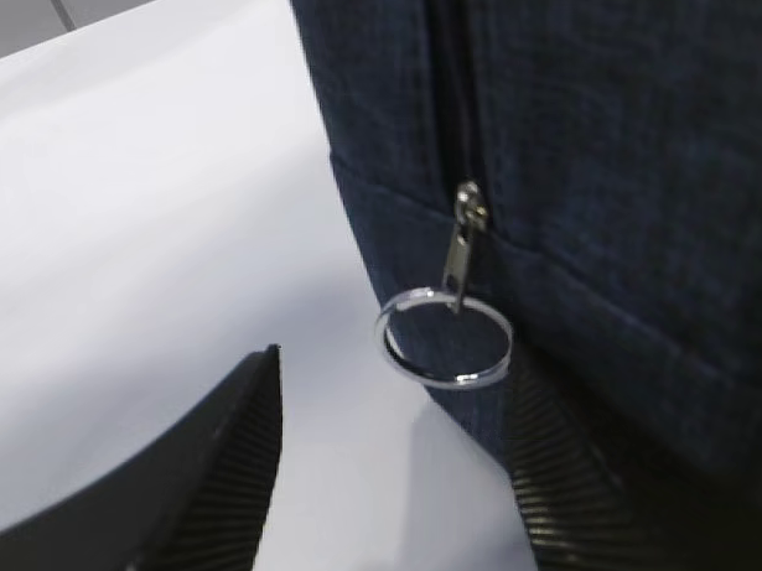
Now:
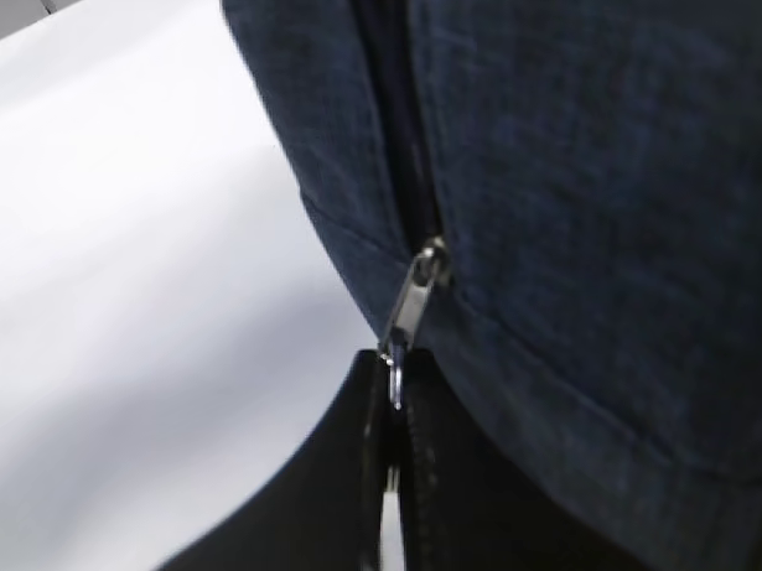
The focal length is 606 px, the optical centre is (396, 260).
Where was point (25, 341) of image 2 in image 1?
[22, 320]
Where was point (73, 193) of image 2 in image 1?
[83, 187]
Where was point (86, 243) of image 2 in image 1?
[92, 232]
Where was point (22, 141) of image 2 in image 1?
[35, 138]
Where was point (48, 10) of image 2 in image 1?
[67, 28]
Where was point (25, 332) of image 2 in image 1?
[23, 312]
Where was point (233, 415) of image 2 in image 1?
hidden
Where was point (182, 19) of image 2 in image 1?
[203, 38]
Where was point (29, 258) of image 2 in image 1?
[33, 243]
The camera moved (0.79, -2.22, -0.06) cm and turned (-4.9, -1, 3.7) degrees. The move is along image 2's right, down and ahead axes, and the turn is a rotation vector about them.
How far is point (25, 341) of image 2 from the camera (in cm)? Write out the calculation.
Same point in image 1: (22, 320)
Lens distortion: small
With the camera's turn undone = (22, 320) rotated by (4.9, 1, -3.7) degrees = (42, 291)
Shift in y = 291 - 341 = -50 px
Pixels from centre = 291 - 260 = 31 px
Depth = (focal length * move down - pixels from centre * move ahead) / shift = (606 * (-2.22) - 31 * (-0.06)) / (-50) = (-1345.32 - (-1.86)) / (-50) = -1343.46 / (-50) = 26.9 cm
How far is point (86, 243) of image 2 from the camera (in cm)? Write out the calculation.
Same point in image 1: (92, 232)
Lens distortion: small
With the camera's turn undone = (92, 232) rotated by (4.9, 1, -3.7) degrees = (100, 200)
Shift in y = 200 - 243 = -43 px
Pixels from centre = 200 - 260 = -60 px
Depth = (focal length * move down - pixels from centre * move ahead) / shift = (606 * (-2.22) - (-60) * (-0.06)) / (-43) = (-1345.32 - 3.6) / (-43) = -1348.92 / (-43) = 31.4 cm
